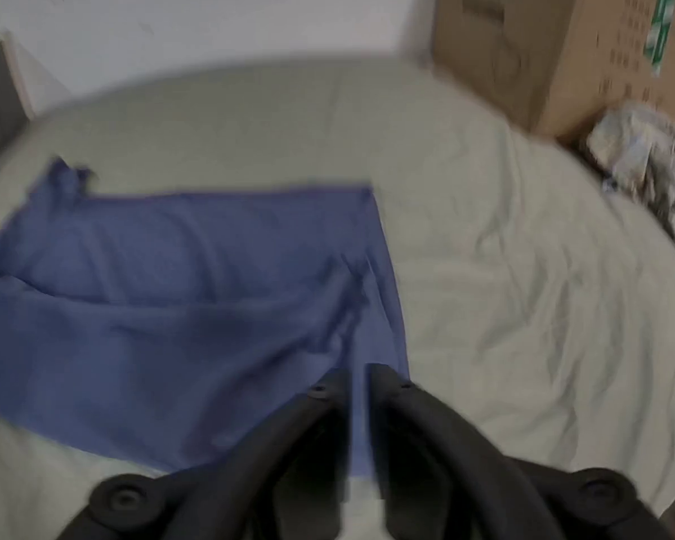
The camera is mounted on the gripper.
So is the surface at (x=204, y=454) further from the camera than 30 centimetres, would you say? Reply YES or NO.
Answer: NO
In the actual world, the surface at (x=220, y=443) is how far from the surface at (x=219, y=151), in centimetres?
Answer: approximately 41.3 centimetres
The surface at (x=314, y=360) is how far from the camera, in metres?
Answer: approximately 0.254 metres
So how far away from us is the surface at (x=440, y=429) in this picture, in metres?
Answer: approximately 0.069 metres
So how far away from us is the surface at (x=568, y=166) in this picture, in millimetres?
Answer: approximately 440 millimetres
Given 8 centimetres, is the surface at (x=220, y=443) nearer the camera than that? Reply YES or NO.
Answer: NO
